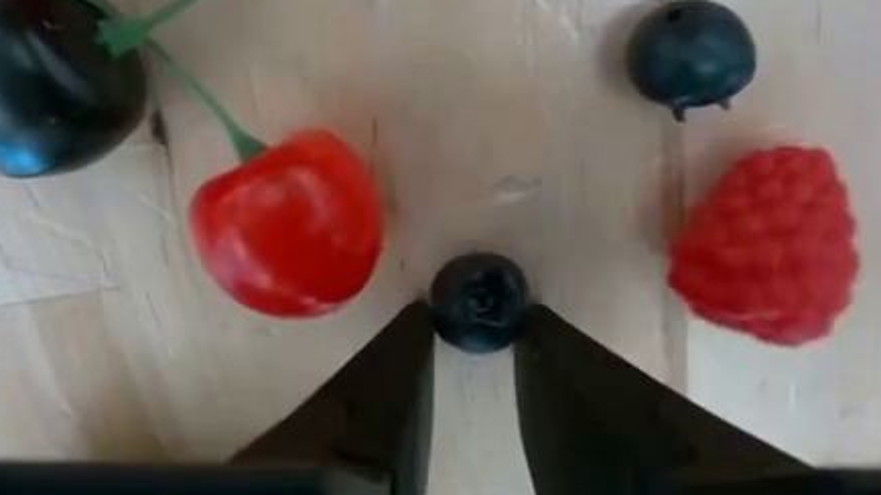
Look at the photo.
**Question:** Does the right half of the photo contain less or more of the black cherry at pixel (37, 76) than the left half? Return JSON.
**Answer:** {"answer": "less"}

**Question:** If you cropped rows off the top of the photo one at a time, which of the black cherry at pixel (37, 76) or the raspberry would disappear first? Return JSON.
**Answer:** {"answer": "the black cherry"}

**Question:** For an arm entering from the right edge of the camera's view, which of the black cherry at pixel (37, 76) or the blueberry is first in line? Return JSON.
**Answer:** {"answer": "the blueberry"}

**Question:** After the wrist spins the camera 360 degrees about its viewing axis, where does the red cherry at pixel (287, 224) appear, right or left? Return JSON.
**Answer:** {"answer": "left"}

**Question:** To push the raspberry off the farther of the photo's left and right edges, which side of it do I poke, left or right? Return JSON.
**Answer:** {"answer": "right"}

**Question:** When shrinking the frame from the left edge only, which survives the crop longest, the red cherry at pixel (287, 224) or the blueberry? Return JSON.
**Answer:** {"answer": "the blueberry"}

